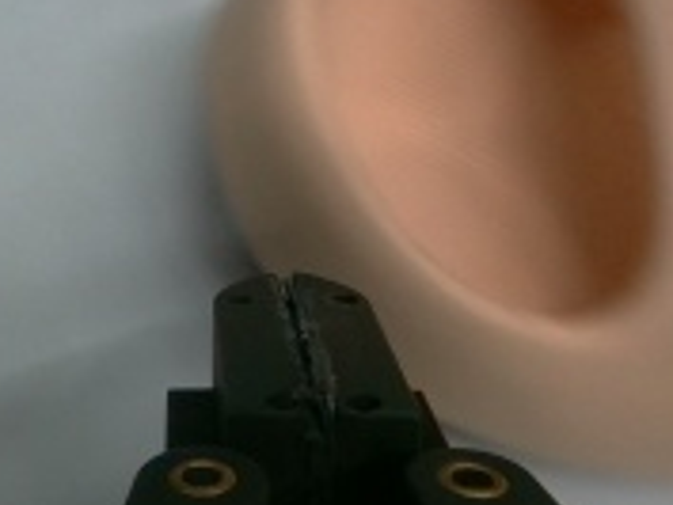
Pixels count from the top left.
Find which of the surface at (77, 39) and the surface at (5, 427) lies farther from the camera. Probably the surface at (77, 39).
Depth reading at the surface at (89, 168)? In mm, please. Looks like 167 millimetres.
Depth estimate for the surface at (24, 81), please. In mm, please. Depth: 172 millimetres.
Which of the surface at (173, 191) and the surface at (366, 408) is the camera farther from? It would be the surface at (173, 191).
